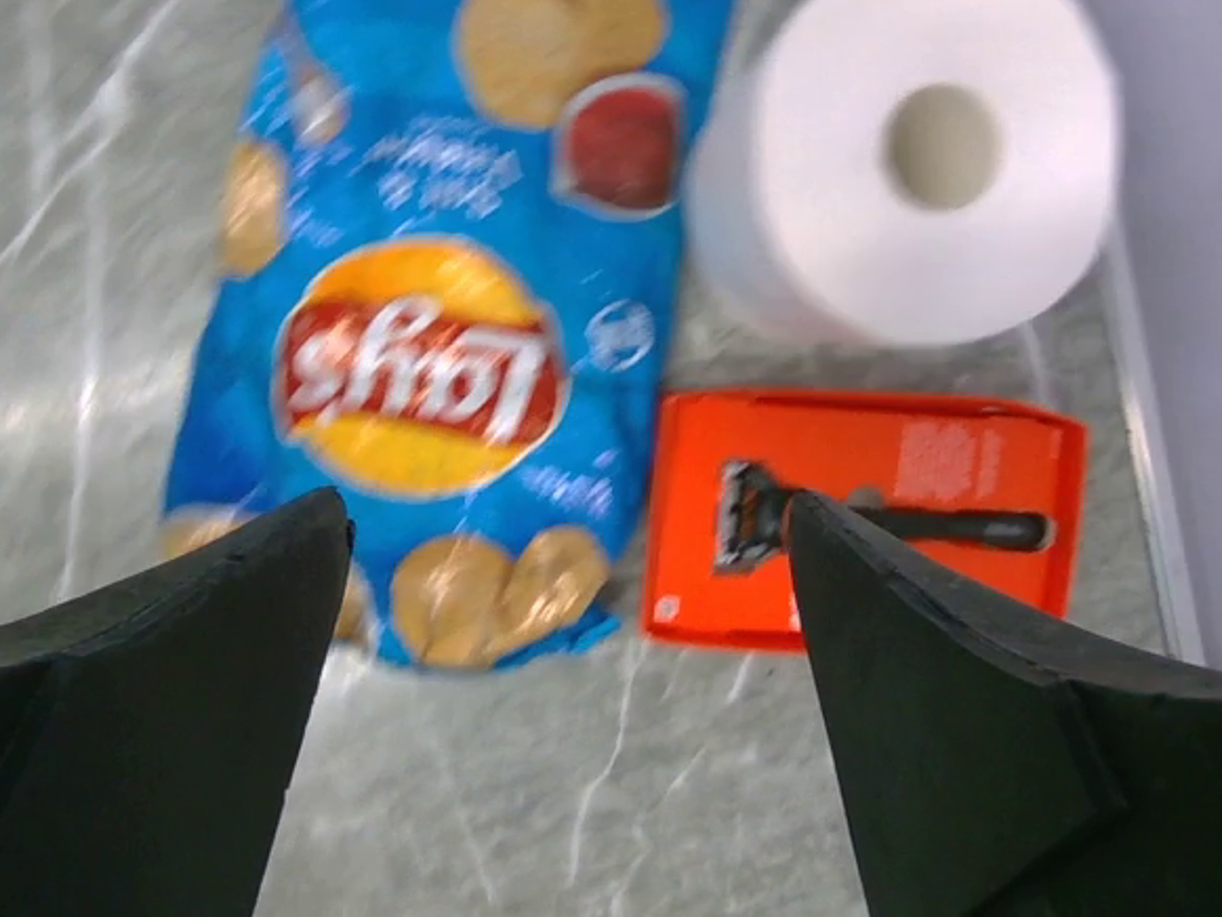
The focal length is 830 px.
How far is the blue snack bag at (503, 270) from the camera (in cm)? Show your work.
True size ≈ 16.7 cm
Endpoints: (223, 216), (673, 304)
Size in the image = √((673 − 223)² + (304 − 216)²) = 459 px
Depth = focal length × true size / size in the image = 830 × 16.7 / 459 = 30.2 cm
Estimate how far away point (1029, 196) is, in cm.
23.4
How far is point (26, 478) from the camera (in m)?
0.320
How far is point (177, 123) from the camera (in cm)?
31.3
